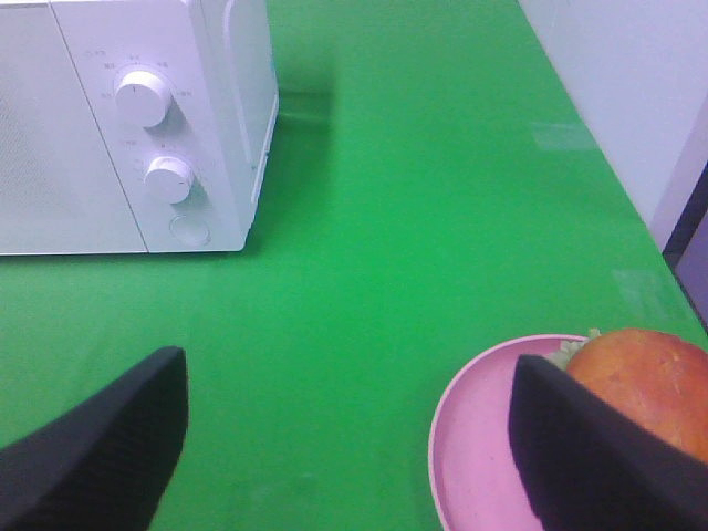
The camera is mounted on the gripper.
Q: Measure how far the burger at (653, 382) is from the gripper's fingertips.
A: 25.9 cm.
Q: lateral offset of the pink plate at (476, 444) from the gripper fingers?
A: 9.0 cm right.
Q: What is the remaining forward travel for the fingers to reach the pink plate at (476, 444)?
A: 21.3 cm.
